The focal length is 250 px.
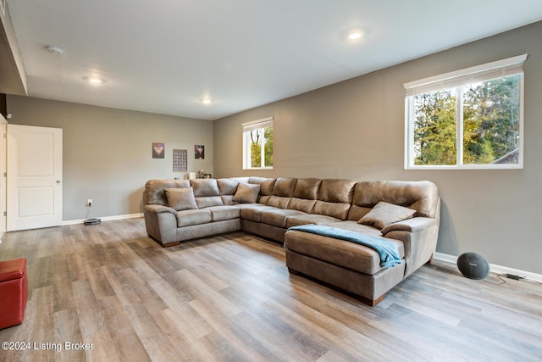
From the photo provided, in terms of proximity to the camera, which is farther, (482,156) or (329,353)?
(482,156)

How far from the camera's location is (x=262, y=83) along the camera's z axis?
14.5ft

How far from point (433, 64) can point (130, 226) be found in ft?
19.3

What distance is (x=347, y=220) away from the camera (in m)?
3.61

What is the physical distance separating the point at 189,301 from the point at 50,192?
15.7 feet

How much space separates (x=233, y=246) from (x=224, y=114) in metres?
4.08

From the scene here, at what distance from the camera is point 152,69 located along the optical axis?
373 cm

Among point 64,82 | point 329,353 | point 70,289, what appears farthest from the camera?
point 64,82

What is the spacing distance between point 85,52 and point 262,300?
142 inches

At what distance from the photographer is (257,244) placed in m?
3.99

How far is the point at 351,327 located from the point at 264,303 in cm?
73

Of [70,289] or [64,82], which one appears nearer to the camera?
[70,289]

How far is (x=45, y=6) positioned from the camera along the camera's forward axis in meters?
2.31

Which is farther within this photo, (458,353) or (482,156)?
(482,156)

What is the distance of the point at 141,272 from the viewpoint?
2887 millimetres

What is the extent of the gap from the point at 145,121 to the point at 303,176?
4.27 metres

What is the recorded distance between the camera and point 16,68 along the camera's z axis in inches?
118

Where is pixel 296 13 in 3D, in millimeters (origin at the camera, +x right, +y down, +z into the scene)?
(249, -1606, 2445)

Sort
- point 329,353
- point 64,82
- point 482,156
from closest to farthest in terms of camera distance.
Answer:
point 329,353, point 482,156, point 64,82

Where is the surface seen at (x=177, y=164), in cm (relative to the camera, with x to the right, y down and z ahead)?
(-257, -46, 697)

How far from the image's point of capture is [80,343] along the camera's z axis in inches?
67.3

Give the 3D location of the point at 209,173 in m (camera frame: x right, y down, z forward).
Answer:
(-1.84, -0.23, 7.62)

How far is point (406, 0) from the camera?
225cm
